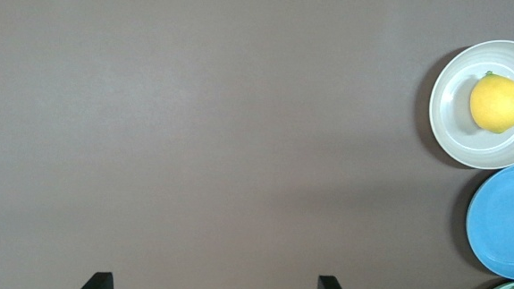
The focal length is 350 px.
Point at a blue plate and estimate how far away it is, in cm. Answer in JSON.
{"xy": [494, 213], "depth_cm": 57.2}
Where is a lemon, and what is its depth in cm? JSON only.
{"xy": [496, 95], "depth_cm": 49.8}
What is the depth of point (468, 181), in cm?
57.2
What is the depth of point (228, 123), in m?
0.569
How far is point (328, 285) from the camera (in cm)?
13.5
